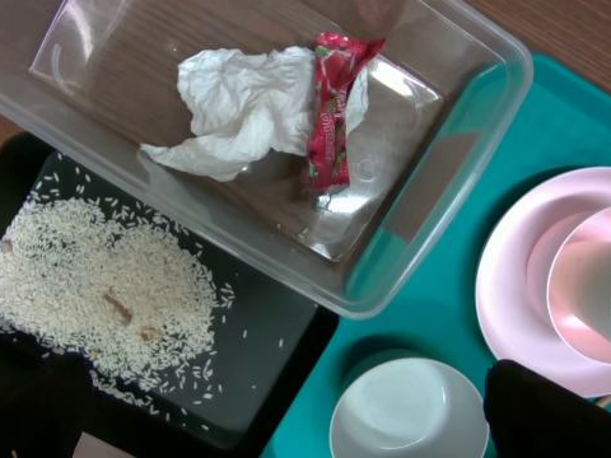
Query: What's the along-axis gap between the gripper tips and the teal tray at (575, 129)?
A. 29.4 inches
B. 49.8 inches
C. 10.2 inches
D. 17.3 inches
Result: C. 10.2 inches
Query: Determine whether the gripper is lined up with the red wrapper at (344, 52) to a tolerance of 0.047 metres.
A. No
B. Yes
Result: A. No
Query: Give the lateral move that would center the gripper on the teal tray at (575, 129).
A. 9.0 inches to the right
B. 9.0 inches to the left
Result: A. 9.0 inches to the right
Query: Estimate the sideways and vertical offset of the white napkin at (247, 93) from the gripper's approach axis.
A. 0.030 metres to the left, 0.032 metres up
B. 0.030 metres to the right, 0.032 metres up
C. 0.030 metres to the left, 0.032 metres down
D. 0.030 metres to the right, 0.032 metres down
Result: A. 0.030 metres to the left, 0.032 metres up
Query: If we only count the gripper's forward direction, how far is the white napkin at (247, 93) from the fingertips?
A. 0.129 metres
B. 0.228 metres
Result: B. 0.228 metres
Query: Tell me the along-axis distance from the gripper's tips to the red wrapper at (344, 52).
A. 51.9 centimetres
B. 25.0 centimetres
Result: B. 25.0 centimetres
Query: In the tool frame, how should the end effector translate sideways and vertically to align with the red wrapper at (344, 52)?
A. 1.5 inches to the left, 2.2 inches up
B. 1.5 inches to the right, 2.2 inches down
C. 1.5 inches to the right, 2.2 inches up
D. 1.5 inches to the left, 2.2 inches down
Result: C. 1.5 inches to the right, 2.2 inches up
